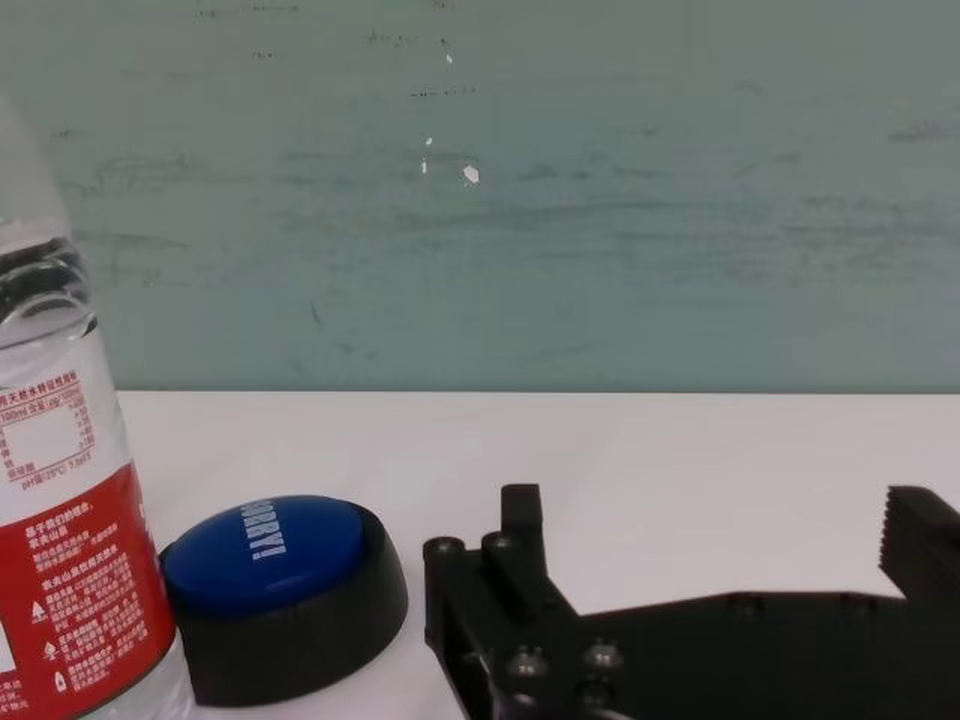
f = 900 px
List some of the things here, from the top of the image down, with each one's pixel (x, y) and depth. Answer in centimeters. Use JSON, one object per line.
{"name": "blue push button", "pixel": [267, 555], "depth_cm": 28.7}
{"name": "clear plastic water bottle", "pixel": [87, 629], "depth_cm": 22.2}

